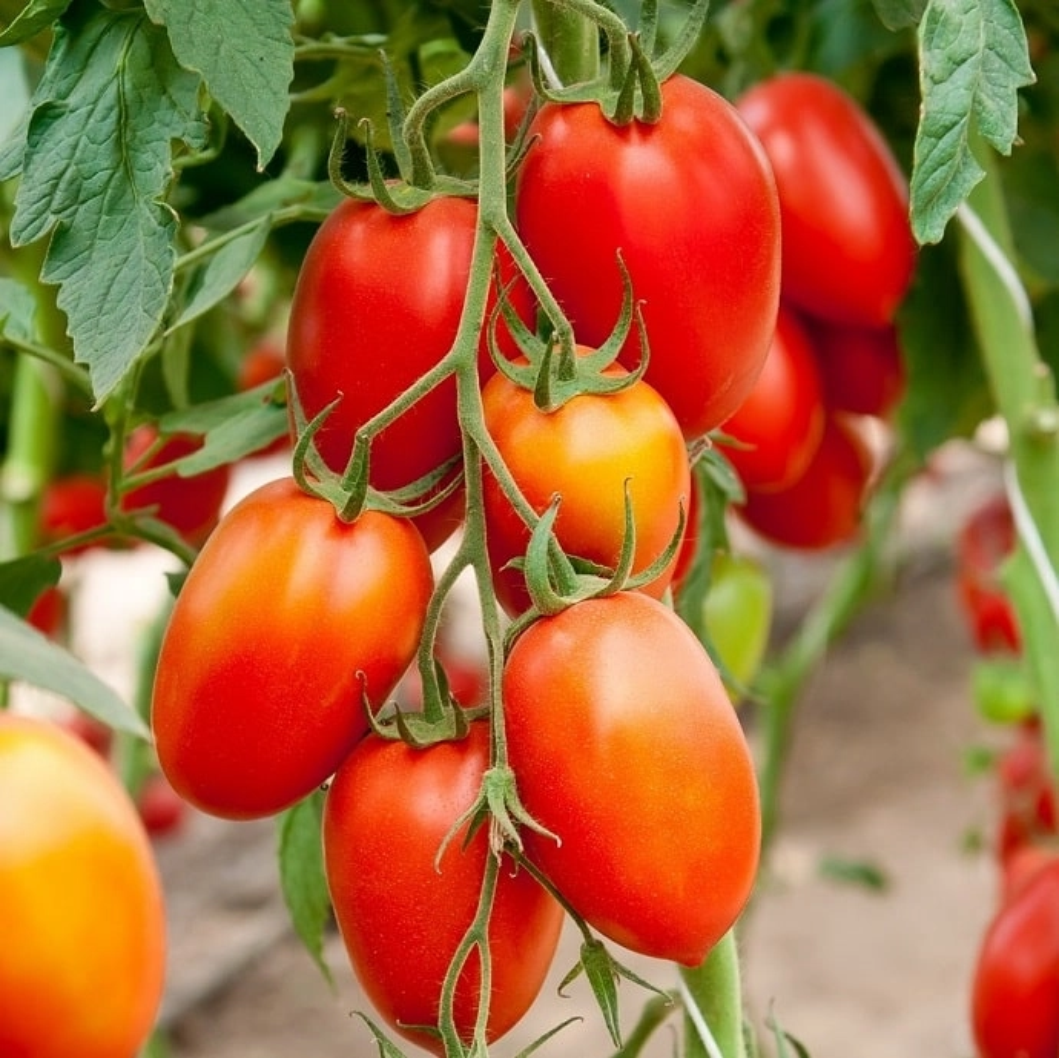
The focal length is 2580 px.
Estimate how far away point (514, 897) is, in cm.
48.0
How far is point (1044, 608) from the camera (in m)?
0.680
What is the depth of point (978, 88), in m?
0.467
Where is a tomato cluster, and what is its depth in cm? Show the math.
Position in the image: (536, 561)
Endpoints: (413, 1037), (590, 108)
Apparent span = √((590 − 413)² + (1037 − 108)²) = 946 px
True span ≈ 17.7 cm
Distance = focal length × true span / apparent span = 2580 × 17.7 / 946 = 48.3 cm
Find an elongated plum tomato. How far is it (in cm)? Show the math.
Position in the image: (634, 773)
Endpoints: (579, 604), (692, 963)
Apparent span = √((692 − 579)² + (963 − 604)²) = 376 px
True span ≈ 6.8 cm
Distance = focal length × true span / apparent span = 2580 × 6.8 / 376 = 46.7 cm
